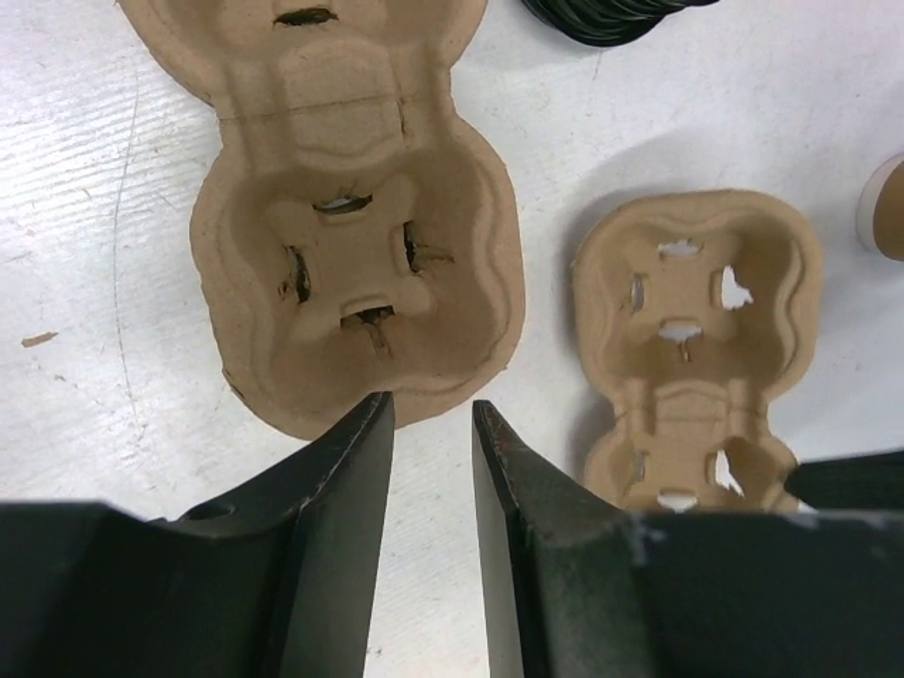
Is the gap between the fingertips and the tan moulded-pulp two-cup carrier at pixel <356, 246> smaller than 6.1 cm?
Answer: No.
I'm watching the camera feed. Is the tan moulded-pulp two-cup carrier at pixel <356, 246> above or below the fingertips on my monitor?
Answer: Above.
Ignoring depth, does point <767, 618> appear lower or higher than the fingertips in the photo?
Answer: Lower.
